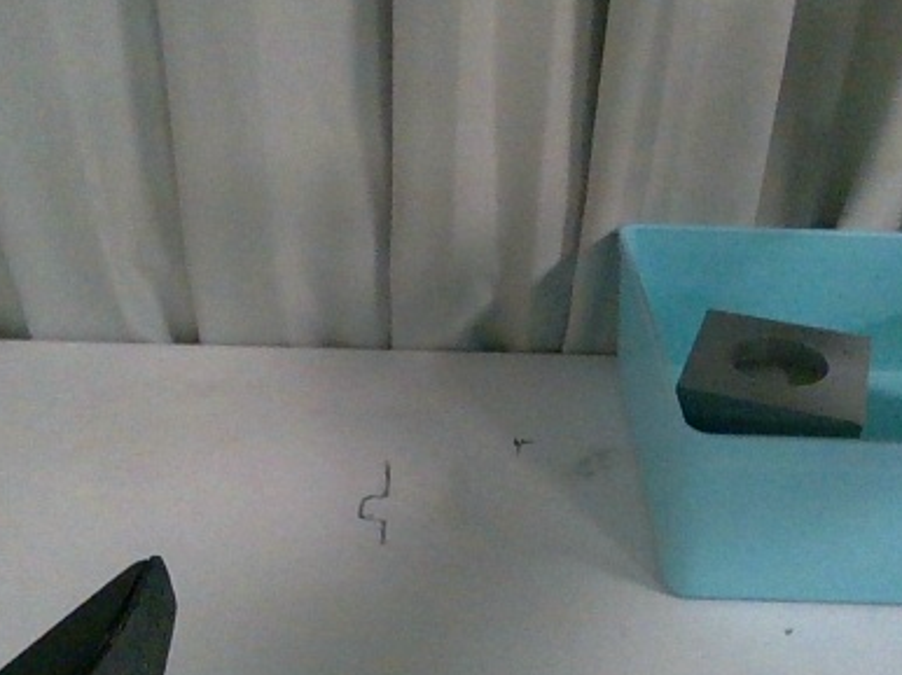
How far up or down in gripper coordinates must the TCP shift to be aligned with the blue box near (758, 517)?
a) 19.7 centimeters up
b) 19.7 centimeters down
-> b)
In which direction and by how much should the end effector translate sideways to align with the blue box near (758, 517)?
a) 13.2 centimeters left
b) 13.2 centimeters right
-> b)
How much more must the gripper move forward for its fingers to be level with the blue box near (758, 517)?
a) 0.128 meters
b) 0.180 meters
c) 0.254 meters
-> c)
